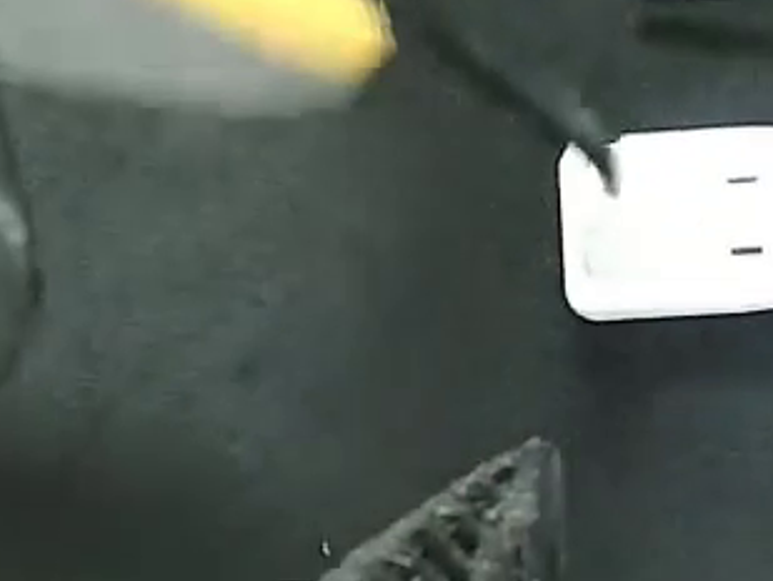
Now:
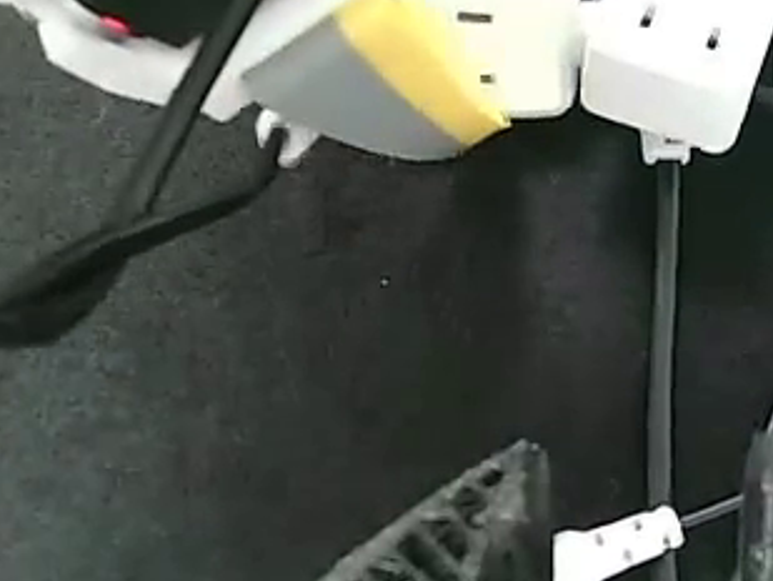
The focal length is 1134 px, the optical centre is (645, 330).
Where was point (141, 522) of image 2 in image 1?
[414, 495]
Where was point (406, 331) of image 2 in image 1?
[703, 370]
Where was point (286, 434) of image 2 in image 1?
[566, 444]
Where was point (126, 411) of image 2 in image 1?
[416, 382]
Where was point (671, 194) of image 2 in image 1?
out of view
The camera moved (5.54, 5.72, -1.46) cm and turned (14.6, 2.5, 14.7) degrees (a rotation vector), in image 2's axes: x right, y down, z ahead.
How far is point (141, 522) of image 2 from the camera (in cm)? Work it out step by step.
Same point in image 1: (414, 495)
Lens distortion: small
Without the rotation = (414, 495) rotated by (-14.6, -2.5, -14.7) degrees = (435, 876)
Parallax in y = 876 - 522 = 354 px
Pixels from centre = 876 - 330 = 546 px
Depth = (focal length * move down - pixels from centre * move ahead) / parallax = (1134 * 5.72 - 546 * (-1.46)) / 354 = (6486.48 - (-797.16)) / 354 = 7283.64 / 354 = 20.6 cm
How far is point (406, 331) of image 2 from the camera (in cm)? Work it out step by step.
Same point in image 1: (703, 370)
Lens distortion: small
Without the rotation = (703, 370) rotated by (-14.6, -2.5, -14.7) degrees = (702, 654)
Parallax in y = 654 - 331 = 323 px
Pixels from centre = 654 - 330 = 324 px
Depth = (focal length * move down - pixels from centre * move ahead) / parallax = (1134 * 5.72 - 324 * (-1.46)) / 323 = (6486.48 - (-473.04)) / 323 = 6959.52 / 323 = 21.5 cm
